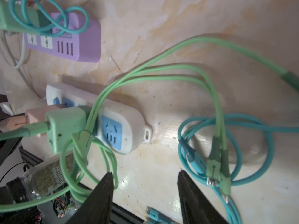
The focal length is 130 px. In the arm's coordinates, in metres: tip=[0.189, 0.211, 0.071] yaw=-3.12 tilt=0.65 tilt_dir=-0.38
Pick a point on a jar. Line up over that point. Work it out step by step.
Jar: at (52, 172)
Going straight down, the gripper lands at: (173, 143)
Offset right in the image ≈ -0.180 m
Offset up in the image ≈ -0.076 m
Image right, in the arm's axes = (cos(yaw), sin(yaw)) = (cos(-3.12), sin(-3.12)) = (-1.000, -0.022)
Image up, in the arm's axes = (-sin(yaw), cos(yaw)) = (0.022, -1.000)
Move = offset right × image right + offset up × image up = -0.180 × (-1.000, -0.022) + (-0.076) × (0.022, -1.000) = (0.178, 0.080) m
Goal = tip + move = (0.189, 0.211) + (0.178, 0.080) = (0.367, 0.291) m
Length of the move = √(0.178² + 0.080²) = 0.195 m
Already lined up (within 0.02 m)? 0.195 ≥ 0.02, so no
